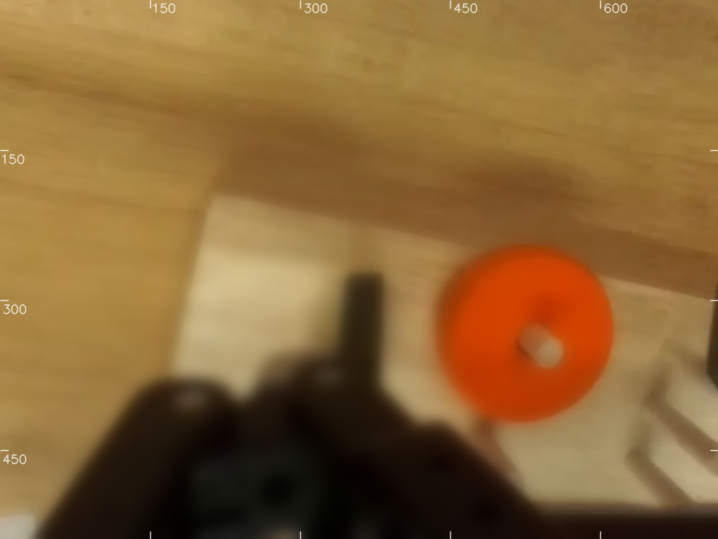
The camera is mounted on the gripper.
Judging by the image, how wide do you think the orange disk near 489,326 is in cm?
About 3.6 centimeters.

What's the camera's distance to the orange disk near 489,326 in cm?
About 16.2 centimeters.

